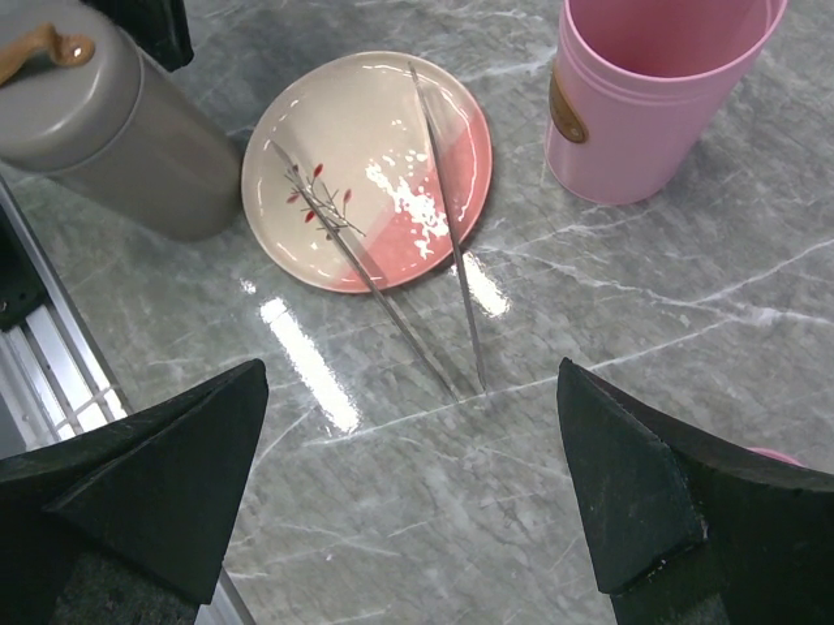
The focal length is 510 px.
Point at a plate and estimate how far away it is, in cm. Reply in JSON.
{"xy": [348, 123], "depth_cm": 43.3}
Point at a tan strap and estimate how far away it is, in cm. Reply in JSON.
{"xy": [71, 51], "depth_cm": 29.1}
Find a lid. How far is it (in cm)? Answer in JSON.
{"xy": [61, 113], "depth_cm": 28.5}
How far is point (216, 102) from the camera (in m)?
0.468
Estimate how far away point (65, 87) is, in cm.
28.7
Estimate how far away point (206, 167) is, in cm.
38.8
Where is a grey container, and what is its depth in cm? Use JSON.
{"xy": [102, 126], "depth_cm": 29.2}
